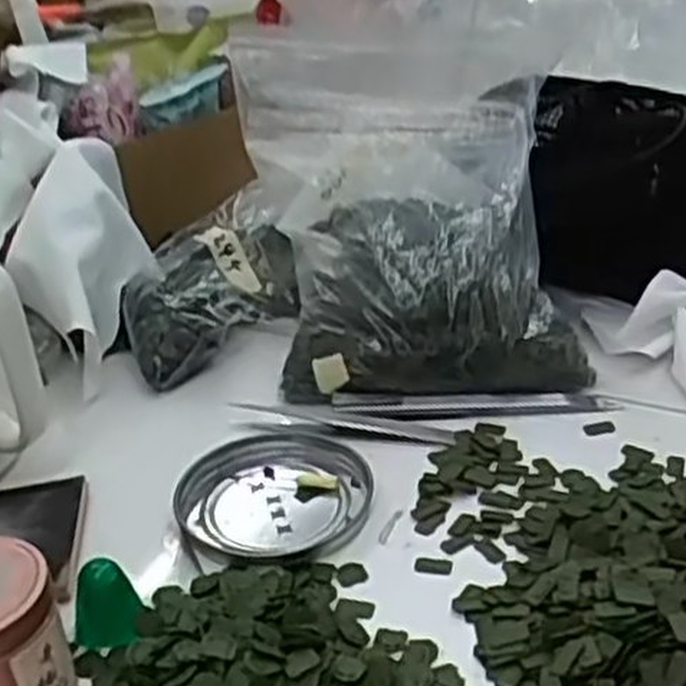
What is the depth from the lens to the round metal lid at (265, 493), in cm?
42.2
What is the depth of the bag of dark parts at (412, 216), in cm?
50.5
